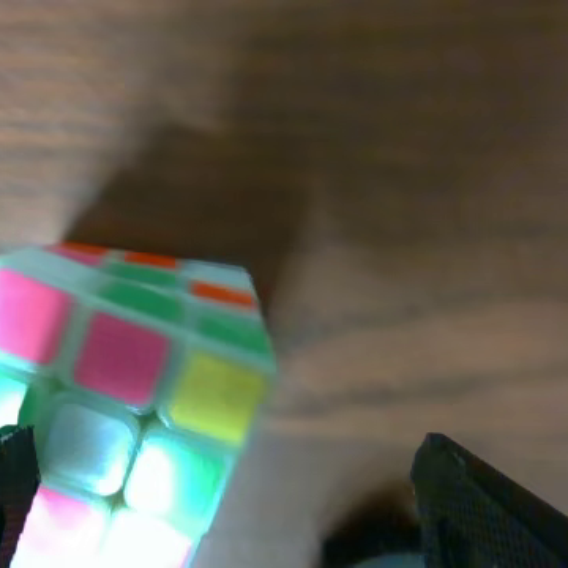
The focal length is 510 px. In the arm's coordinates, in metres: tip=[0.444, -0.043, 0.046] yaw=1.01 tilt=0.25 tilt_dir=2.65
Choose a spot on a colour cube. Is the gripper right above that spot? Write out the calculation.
Colour cube: at (115, 355)
Where the gripper would land: (220, 459)
Error right in the image: about -0.020 m
Error up in the image: about 0.021 m
Image right, in the arm's axes = (cos(yaw), sin(yaw)) = (cos(1.01), sin(1.01)) = (0.532, 0.847)
Image up, in the arm's axes = (-sin(yaw), cos(yaw)) = (-0.847, 0.532)
Move = error right * image right + error up * image up = -0.020 * (0.532, 0.847) + 0.021 * (-0.847, 0.532) = (-0.028, -0.006) m
New position = tip + move = (0.444, -0.043) + (-0.028, -0.006) = (0.416, -0.049) m
Distance to move = sqrt((-0.028)^2 + (-0.006)^2) = 0.029 m
Lined up (within 0.02 m)? 0.029 >= 0.02, so no
